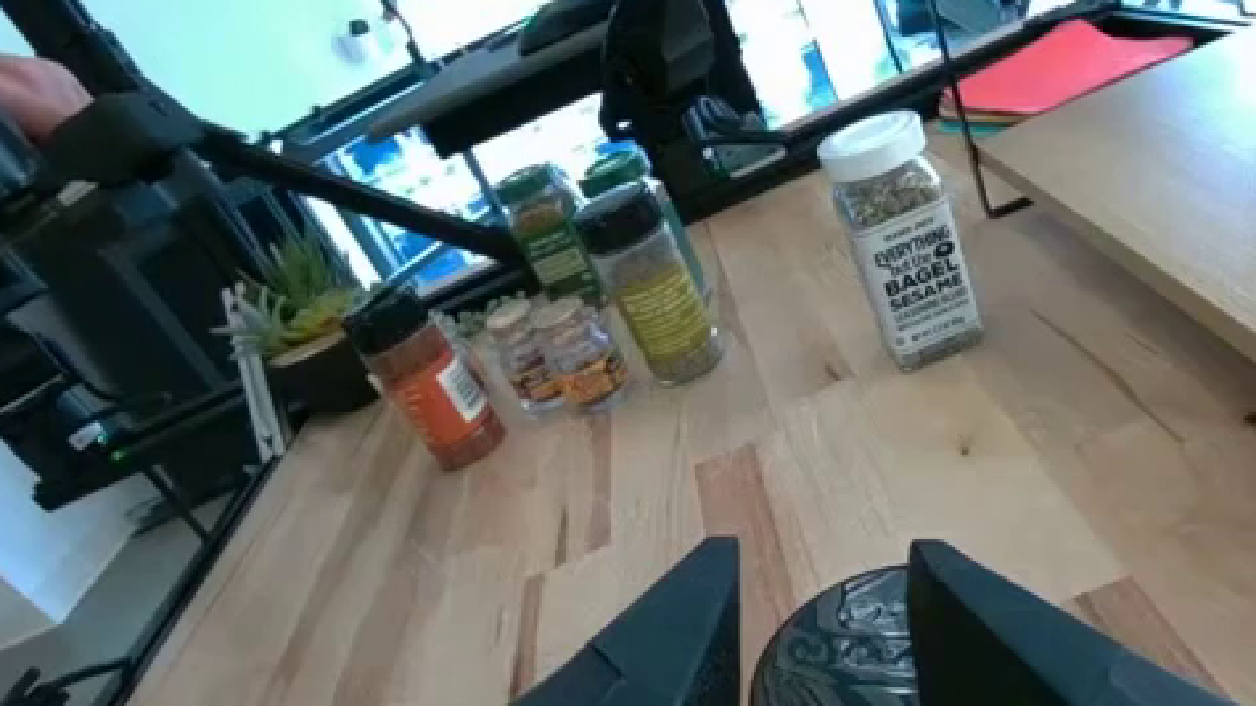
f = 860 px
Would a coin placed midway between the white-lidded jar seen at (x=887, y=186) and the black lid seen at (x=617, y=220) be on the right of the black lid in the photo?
yes
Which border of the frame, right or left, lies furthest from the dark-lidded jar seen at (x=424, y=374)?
right
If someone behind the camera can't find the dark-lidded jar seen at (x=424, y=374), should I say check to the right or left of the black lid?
left
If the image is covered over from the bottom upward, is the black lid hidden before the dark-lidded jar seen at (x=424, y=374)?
no
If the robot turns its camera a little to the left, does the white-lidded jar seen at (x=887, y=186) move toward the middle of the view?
no
